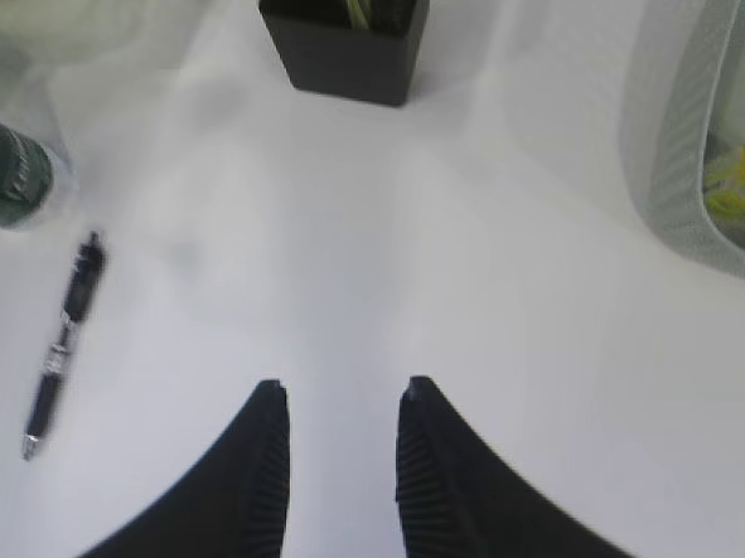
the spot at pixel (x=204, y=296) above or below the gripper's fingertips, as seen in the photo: above
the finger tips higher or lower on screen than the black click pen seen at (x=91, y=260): lower
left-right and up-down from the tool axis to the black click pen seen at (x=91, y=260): left by 15.0 centimeters, then down by 8.4 centimeters
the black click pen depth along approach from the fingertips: 26.0 centimeters
